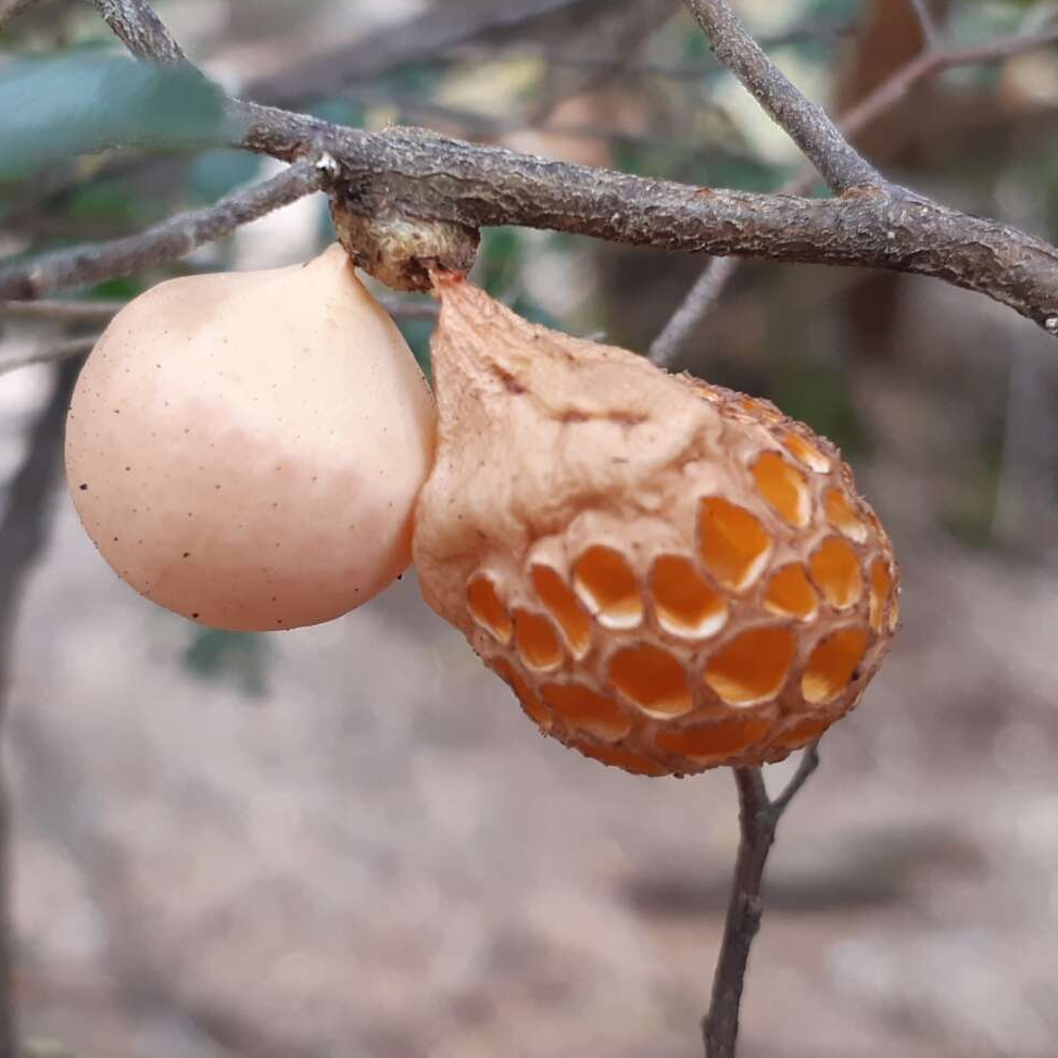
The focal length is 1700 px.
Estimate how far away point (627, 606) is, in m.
0.106
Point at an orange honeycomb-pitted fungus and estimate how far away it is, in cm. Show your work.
Position in the image: (643, 548)
Opposite edges: (435, 383), (847, 708)
Size in pixels = √((847 − 435)² + (708 − 383)²) = 525 px
Real size ≈ 3.3 cm
Distance from the camera = focal length × real size ÷ size in pixels = 1700 × 3.3 ÷ 525 = 10.7 cm
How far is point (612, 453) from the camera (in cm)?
10.6
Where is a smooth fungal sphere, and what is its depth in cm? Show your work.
Position in the image: (252, 443)
Opposite edges: (180, 613), (340, 248)
Size in pixels = √((340 − 180)² + (613 − 248)²) = 399 px
Real size ≈ 2.6 cm
Distance from the camera = focal length × real size ÷ size in pixels = 1700 × 2.6 ÷ 399 = 11.1 cm
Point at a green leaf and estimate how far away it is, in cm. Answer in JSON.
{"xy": [29, 129], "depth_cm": 8.1}
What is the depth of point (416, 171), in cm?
10.8
